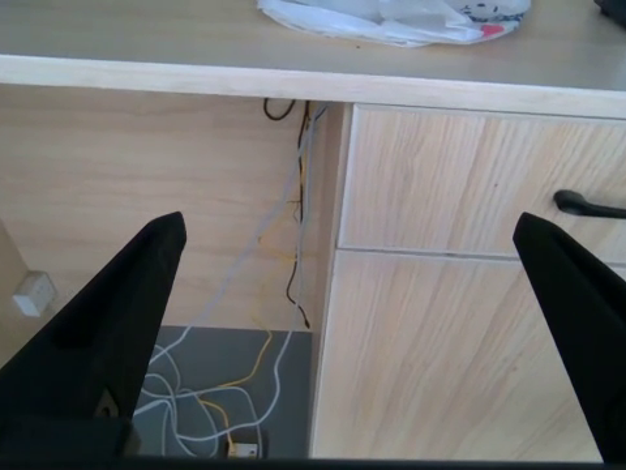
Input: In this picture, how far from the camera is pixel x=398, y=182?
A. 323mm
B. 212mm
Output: A
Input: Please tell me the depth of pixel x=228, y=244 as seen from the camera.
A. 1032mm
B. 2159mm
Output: A
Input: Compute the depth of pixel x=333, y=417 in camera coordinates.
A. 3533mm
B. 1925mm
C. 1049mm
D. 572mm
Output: D
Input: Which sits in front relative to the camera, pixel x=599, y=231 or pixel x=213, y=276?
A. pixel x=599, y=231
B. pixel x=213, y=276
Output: A
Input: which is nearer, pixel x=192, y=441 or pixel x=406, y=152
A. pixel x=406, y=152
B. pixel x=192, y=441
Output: A
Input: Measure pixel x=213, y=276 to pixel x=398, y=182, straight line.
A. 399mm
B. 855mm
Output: B
